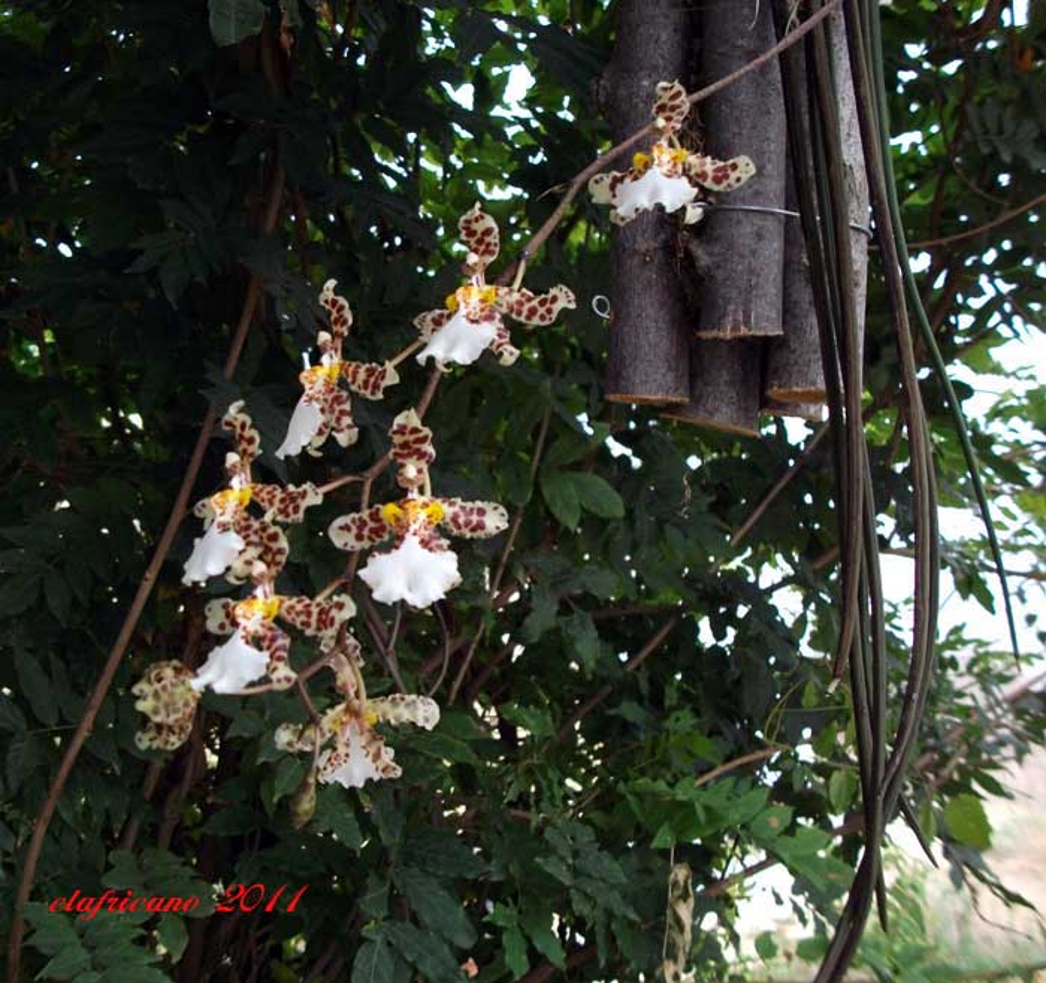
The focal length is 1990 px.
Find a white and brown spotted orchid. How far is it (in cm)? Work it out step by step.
Location: (236, 517)
Edge pixels: (229, 578), (242, 404)
Size in the image = √((242 − 229)² + (578 − 404)²) = 174 px
Real size ≈ 4.5 cm
Depth = focal length × real size ÷ size in the image = 1990 × 4.5 ÷ 174 = 51.5 cm
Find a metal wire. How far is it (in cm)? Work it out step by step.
Location: (774, 212)
Edge pixels: (703, 205), (870, 229)
Size in the image = √((870 − 703)² + (229 − 205)²) = 169 px
Real size ≈ 5.0 cm
Depth = focal length × real size ÷ size in the image = 1990 × 5.0 ÷ 169 = 58.9 cm
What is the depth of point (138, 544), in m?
0.744
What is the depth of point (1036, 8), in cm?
84.1
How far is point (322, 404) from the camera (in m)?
0.525
